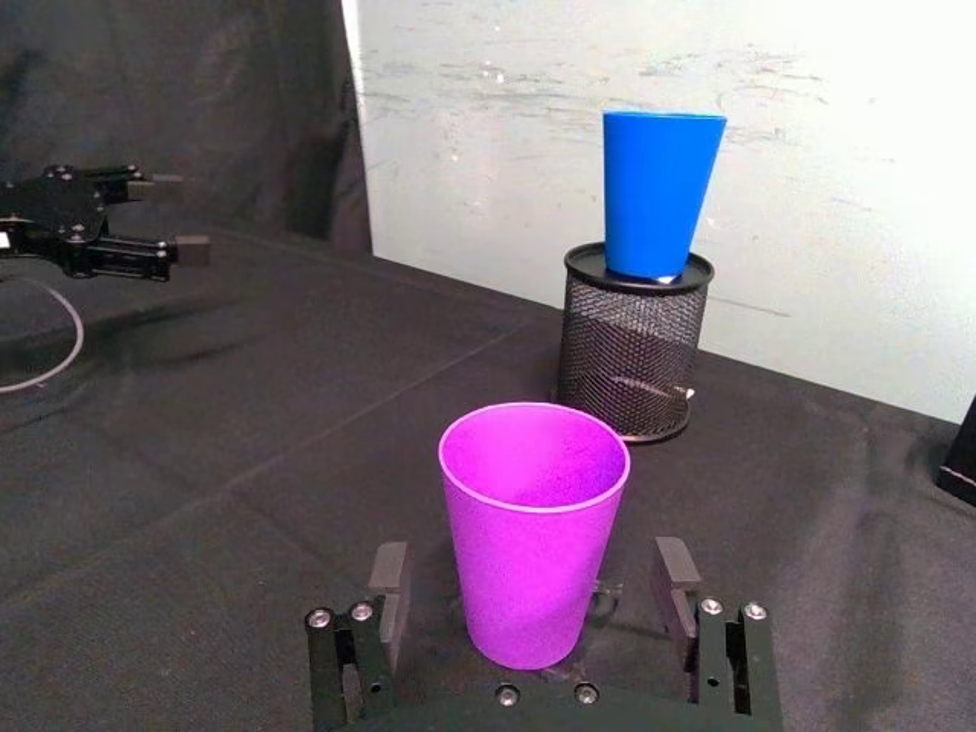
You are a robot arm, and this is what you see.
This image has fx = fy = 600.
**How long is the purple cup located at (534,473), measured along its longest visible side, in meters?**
Somewhere around 0.094 meters.

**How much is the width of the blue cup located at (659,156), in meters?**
Roughly 0.050 meters.

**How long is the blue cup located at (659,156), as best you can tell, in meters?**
Around 0.083 meters long.

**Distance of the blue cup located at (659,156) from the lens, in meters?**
About 0.292 meters.

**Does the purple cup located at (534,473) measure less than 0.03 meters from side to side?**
No

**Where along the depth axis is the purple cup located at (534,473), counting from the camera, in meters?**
Looks like 0.237 meters.

